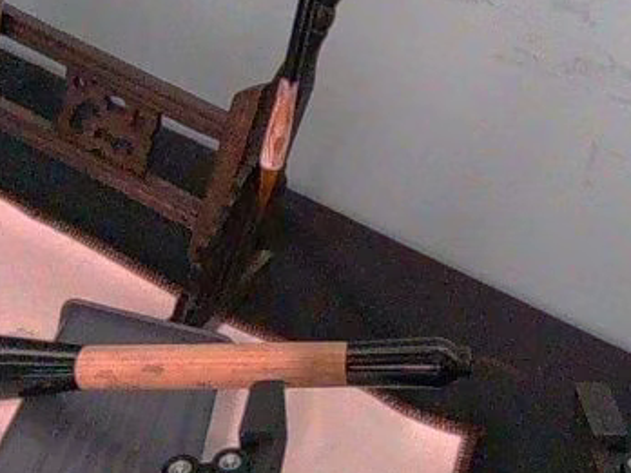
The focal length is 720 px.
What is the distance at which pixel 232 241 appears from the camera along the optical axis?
31.6 centimetres

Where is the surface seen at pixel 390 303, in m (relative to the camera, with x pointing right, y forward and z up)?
(0.044, 0.417, -0.039)

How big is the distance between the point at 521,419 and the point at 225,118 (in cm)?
21.4

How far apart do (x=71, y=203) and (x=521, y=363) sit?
0.26 meters

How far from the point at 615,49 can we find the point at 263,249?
0.762 ft

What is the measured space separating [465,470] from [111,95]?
23.0cm

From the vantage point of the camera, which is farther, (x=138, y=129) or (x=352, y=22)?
(x=352, y=22)

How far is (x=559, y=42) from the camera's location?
393 millimetres

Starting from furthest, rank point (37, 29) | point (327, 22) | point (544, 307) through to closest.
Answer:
point (544, 307) > point (37, 29) > point (327, 22)

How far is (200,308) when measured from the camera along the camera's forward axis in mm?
321

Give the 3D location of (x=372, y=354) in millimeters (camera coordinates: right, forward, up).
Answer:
(17, 209, -34)

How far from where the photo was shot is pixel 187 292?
0.31 metres

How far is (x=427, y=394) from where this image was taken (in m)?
0.36

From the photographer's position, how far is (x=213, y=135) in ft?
1.02

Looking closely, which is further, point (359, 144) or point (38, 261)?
point (359, 144)

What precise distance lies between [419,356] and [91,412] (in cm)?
10.7

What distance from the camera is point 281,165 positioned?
0.969ft

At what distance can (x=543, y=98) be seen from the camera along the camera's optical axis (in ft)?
1.35

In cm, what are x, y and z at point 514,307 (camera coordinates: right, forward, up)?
(12.7, 44.9, -4.5)

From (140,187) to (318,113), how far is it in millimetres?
167

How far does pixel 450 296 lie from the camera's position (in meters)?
0.44

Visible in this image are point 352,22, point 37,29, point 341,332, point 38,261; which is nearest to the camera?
point 37,29

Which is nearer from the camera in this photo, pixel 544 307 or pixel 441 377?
pixel 441 377
